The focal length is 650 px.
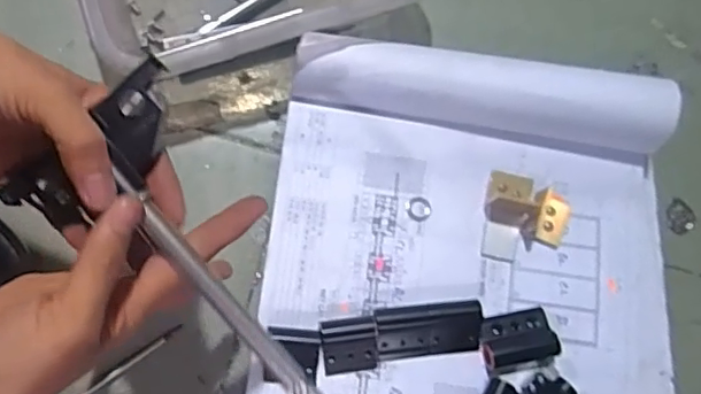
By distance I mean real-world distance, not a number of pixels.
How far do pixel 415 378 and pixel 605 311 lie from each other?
0.16m

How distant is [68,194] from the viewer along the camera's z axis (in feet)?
1.07

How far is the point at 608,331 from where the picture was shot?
514mm

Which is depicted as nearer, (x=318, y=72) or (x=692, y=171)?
(x=318, y=72)

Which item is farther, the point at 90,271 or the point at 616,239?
the point at 616,239

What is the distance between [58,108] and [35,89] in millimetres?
15

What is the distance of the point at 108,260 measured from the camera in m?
0.28

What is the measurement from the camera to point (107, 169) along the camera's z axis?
0.955 ft

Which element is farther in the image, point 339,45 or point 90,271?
point 339,45

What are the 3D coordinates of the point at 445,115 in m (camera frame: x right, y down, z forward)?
(0.075, -0.065, 0.520)

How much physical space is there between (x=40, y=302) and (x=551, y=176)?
39.3 centimetres

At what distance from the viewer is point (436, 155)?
0.52 meters

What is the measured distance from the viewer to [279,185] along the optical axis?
0.51m

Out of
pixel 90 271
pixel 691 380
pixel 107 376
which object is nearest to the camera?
pixel 90 271

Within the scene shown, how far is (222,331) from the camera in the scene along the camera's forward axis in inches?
19.26

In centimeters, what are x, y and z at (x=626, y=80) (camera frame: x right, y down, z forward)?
(21.1, -8.9, 51.2)

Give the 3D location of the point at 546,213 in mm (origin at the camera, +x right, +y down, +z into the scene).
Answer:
(150, 12, 512)

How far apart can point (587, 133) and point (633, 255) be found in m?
0.10

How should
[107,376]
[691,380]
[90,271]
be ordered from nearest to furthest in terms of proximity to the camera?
[90,271], [107,376], [691,380]

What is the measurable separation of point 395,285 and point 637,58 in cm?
28.6

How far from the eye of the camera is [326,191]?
51.5 cm

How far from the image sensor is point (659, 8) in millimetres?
580

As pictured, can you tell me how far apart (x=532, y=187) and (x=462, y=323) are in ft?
0.40
